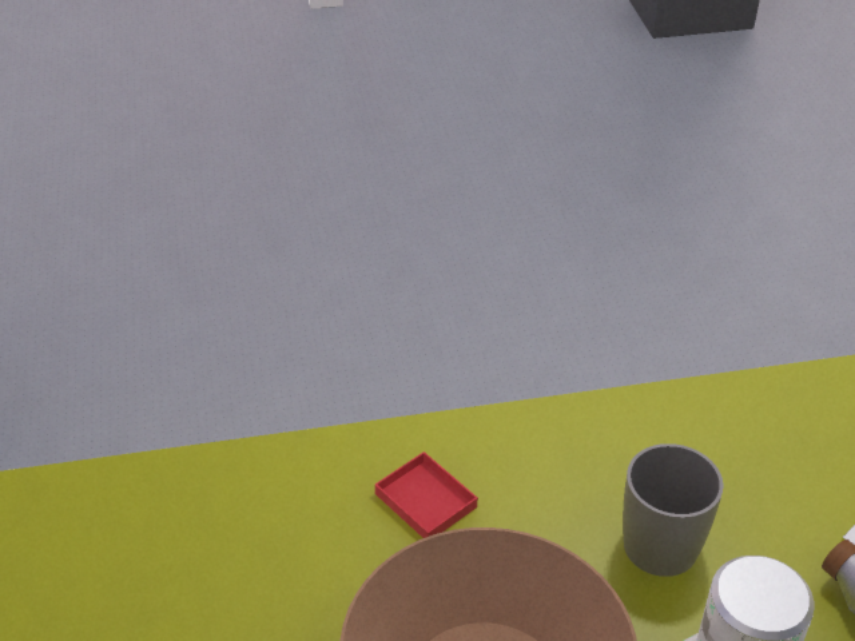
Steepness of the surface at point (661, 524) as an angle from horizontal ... 89°
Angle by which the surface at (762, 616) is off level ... 0°
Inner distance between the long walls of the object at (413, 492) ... 0.051 m
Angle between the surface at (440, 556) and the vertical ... 33°
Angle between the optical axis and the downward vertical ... 47°
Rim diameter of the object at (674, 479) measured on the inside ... 0.066 m
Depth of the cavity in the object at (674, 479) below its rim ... 0.077 m
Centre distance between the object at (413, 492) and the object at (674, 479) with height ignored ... 0.192 m
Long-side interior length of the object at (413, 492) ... 0.063 m
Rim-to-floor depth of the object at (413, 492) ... 0.011 m
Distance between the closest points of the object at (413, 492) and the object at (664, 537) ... 0.117 m
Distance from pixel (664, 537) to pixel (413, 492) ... 0.213 m
